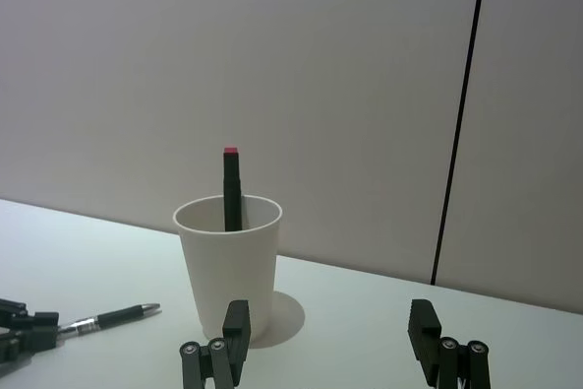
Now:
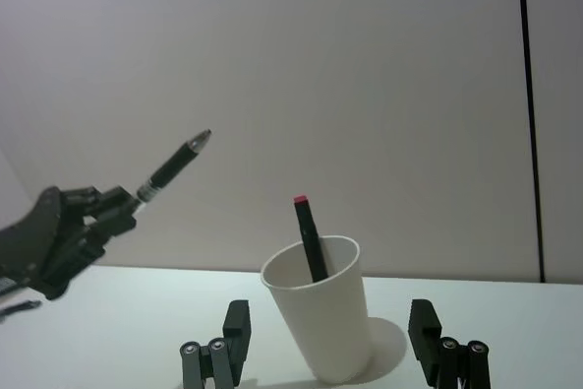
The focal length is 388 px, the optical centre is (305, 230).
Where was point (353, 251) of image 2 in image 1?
[274, 213]
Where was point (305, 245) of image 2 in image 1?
[225, 199]
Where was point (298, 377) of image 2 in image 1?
[187, 330]
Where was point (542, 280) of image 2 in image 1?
[432, 282]
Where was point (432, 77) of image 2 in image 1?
[382, 68]
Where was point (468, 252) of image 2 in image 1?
[375, 245]
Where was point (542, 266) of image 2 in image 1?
[435, 268]
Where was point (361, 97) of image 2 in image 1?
[311, 69]
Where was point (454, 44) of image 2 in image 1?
[409, 43]
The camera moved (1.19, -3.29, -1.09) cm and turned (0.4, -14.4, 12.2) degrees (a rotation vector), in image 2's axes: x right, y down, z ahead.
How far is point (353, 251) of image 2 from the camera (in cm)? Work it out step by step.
Same point in image 1: (274, 213)
Lens distortion: small
Without the rotation = (274, 213) rotated by (-0.4, 14.4, -12.2) degrees = (369, 212)
Parallax in y = 212 - 251 = -39 px
Pixels from centre = 212 - 230 = -18 px
Depth = (focal length × move down - pixels from centre × move ahead) / parallax = (388 × (-3.29) - (-18) × (-1.09)) / (-39) = (-1276.52 - 19.62) / (-39) = -1296.14 / (-39) = 33.2 cm
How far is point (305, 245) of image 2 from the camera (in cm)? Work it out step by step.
Same point in image 1: (225, 199)
Lens distortion: small
Without the rotation = (225, 199) rotated by (-0.4, 14.4, -12.2) degrees = (319, 209)
Parallax in y = 209 - 245 = -36 px
Pixels from centre = 209 - 230 = -21 px
Depth = (focal length × move down - pixels from centre × move ahead) / parallax = (388 × (-3.29) - (-21) × (-1.09)) / (-36) = (-1276.52 - 22.89) / (-36) = -1299.41 / (-36) = 36.1 cm
